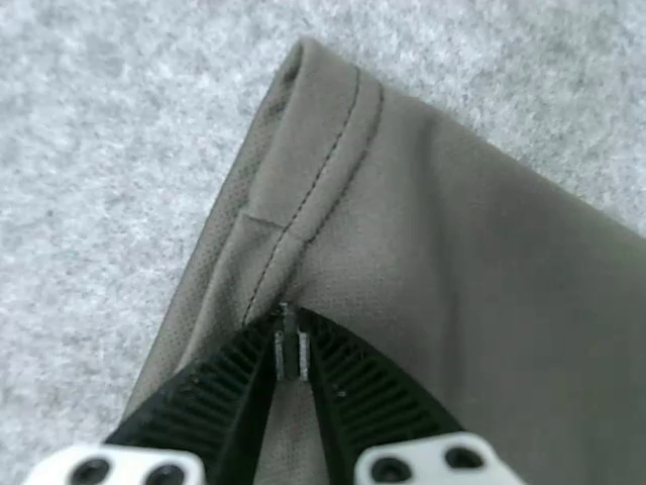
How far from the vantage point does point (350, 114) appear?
0.352 feet

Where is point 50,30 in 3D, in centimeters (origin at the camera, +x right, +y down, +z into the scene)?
(-5.8, -4.6, 10.2)

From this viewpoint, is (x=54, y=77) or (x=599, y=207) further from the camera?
(x=599, y=207)

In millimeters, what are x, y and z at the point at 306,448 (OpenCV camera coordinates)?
(-2, 54, 119)

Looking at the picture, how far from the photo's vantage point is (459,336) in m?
0.121

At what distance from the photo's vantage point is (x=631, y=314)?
12.4 cm

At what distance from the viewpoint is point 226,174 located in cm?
11.2

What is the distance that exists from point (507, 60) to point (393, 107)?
0.032m

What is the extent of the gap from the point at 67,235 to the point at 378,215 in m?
0.074

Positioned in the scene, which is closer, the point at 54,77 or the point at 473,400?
the point at 54,77

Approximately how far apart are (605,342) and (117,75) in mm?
141

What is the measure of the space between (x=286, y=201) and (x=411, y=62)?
0.150 ft

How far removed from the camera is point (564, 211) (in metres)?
0.118

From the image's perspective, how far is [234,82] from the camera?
10.8 centimetres

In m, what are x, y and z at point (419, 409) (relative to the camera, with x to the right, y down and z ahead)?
(0.019, 0.031, 0.084)

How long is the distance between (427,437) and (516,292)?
57mm

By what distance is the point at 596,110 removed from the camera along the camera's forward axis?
4.70 inches

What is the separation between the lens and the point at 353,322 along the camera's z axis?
0.378 ft

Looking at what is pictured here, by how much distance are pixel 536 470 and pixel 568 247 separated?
0.211ft

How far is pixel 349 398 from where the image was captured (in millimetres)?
87
